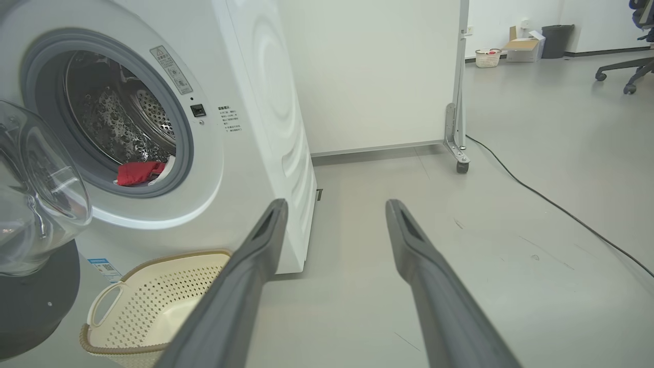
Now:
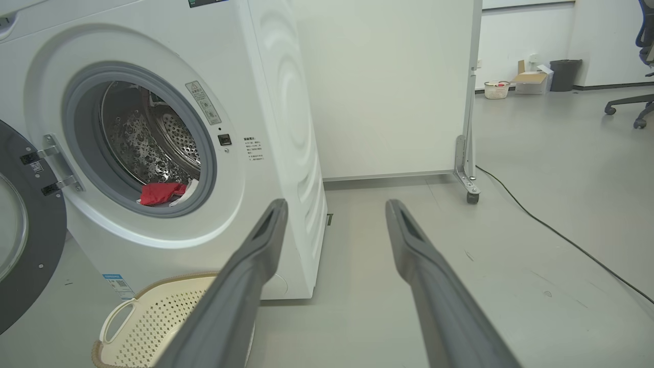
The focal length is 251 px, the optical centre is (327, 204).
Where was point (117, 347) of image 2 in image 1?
[107, 329]
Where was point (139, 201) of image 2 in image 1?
[116, 182]
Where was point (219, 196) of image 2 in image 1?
[199, 172]
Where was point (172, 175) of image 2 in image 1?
[153, 155]
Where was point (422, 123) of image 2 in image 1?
[411, 92]
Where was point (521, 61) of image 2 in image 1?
[512, 27]
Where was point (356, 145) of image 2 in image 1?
[343, 118]
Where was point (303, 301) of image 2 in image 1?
[294, 275]
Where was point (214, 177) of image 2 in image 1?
[192, 153]
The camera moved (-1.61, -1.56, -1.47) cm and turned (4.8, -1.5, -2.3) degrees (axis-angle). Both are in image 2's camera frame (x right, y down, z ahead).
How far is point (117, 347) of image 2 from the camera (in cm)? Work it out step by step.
Same point in image 1: (107, 329)
Lens distortion: too large to triangulate
Estimated depth ≈ 49.5 cm
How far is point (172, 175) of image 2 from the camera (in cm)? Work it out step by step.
Same point in image 1: (153, 155)
Lens distortion: small
Without the rotation = (153, 155) rotated by (-4.8, 1.5, 2.3) degrees = (166, 171)
Disparity in x = 166 - 172 = -6 px, too small to triangulate
Estimated depth ≈ 67.2 cm
